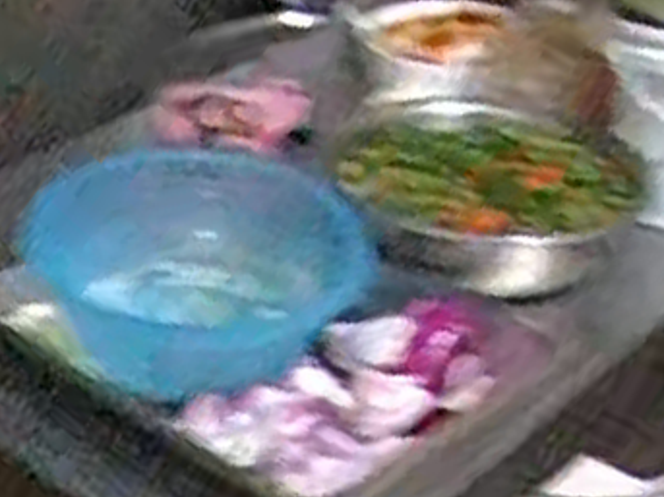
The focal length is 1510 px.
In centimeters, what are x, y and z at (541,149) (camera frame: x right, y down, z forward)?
(17.7, -8.4, 130.9)

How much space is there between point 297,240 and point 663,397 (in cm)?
33.8

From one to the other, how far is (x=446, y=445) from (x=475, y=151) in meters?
0.36

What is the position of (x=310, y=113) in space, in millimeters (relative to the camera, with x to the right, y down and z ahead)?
(-20, -126, 1411)

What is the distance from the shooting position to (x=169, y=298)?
4.078ft

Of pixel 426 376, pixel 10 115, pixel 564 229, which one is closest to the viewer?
pixel 426 376

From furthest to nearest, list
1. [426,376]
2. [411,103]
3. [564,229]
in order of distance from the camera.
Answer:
[411,103]
[564,229]
[426,376]

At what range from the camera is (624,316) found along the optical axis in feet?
4.18

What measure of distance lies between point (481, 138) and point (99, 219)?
0.34m

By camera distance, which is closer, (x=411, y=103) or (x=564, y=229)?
(x=564, y=229)

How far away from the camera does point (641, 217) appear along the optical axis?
1.27m

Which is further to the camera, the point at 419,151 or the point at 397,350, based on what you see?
the point at 419,151

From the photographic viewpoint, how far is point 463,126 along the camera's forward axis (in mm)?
1368

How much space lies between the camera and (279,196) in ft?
3.98

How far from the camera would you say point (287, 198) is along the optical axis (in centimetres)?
121.3

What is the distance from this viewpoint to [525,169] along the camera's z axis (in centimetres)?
129.5

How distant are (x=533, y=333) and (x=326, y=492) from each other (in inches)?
11.28

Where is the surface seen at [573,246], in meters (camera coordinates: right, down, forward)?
(0.190, -0.001, 1.214)

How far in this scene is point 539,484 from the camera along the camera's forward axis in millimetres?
1307

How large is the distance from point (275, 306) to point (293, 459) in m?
0.26

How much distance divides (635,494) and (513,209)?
28.2 cm

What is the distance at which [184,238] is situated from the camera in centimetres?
123.9
